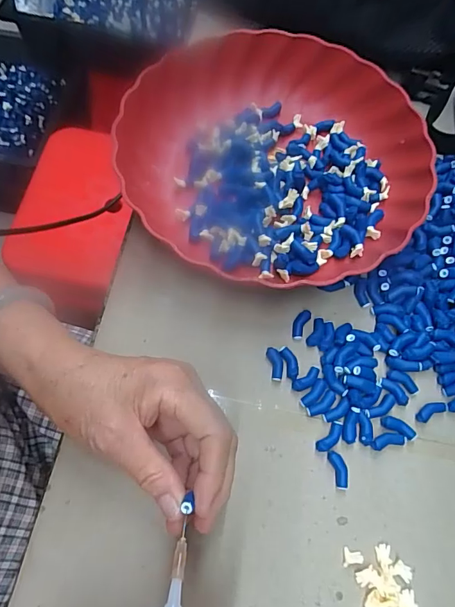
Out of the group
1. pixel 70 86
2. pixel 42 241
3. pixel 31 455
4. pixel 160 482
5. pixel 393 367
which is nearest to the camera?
pixel 160 482

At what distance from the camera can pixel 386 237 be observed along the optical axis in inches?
13.01

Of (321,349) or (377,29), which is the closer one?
(321,349)

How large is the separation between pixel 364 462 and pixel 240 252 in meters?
0.177

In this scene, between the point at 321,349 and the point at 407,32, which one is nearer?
the point at 321,349

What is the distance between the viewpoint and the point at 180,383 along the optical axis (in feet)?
0.748

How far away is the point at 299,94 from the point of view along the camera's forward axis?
1.303ft

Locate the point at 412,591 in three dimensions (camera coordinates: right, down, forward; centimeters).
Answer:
(11.5, 17.8, 25.1)

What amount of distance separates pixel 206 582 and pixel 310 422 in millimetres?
120

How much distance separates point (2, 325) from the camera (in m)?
0.259

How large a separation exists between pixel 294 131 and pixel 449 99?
0.159 meters

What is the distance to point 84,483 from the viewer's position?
26.8 centimetres

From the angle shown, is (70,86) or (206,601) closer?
(206,601)

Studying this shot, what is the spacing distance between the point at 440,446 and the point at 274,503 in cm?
12.5

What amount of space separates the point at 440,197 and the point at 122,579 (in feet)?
1.219

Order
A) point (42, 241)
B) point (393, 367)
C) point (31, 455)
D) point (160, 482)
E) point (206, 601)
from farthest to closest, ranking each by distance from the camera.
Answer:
point (42, 241) → point (31, 455) → point (393, 367) → point (206, 601) → point (160, 482)

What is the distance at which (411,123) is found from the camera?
0.348 m

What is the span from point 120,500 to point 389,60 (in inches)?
17.30

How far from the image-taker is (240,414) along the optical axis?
0.948ft

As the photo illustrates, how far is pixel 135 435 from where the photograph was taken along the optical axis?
0.738 ft

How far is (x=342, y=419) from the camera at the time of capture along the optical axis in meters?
0.288

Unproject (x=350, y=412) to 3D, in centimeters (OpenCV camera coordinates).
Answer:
(8.6, 7.6, 28.5)

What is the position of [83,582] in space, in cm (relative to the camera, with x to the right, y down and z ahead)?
(-8.8, 17.1, 24.8)
